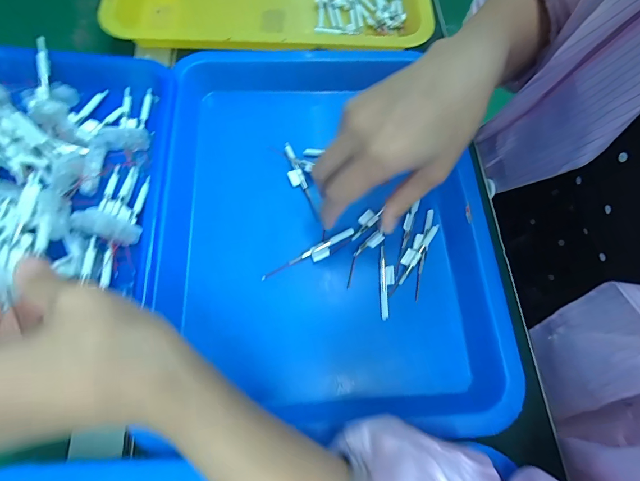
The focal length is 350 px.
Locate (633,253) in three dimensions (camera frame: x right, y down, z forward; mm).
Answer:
(184, 7, 204)

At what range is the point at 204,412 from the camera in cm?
14.1

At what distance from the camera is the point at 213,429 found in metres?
0.140

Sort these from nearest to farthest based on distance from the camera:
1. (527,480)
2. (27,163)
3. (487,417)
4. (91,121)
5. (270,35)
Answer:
(527,480) < (487,417) < (27,163) < (91,121) < (270,35)

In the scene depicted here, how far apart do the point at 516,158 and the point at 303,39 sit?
8.86 inches

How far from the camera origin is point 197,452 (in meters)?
0.138

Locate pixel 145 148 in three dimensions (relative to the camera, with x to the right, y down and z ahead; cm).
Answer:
(-15.2, -8.1, 30.4)

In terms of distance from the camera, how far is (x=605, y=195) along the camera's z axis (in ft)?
0.729

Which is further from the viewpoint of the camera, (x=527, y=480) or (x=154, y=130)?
(x=154, y=130)

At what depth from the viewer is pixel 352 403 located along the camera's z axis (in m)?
0.246

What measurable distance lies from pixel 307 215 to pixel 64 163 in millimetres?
193

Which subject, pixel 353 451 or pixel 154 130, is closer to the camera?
pixel 353 451

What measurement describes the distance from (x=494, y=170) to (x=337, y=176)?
7.14 inches

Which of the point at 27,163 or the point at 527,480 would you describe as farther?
the point at 27,163

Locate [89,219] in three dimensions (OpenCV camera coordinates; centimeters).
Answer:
(-17.2, -1.6, 26.0)

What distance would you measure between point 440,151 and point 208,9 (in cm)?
42.9

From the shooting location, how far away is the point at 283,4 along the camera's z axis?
468 mm

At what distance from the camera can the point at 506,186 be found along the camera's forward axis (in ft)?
1.010

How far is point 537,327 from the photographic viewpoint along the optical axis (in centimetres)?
26.9

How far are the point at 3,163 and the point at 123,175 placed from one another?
7.4 centimetres

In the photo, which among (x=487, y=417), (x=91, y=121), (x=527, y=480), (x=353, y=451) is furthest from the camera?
(x=91, y=121)

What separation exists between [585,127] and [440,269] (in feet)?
0.467

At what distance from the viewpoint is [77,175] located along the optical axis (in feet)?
0.874
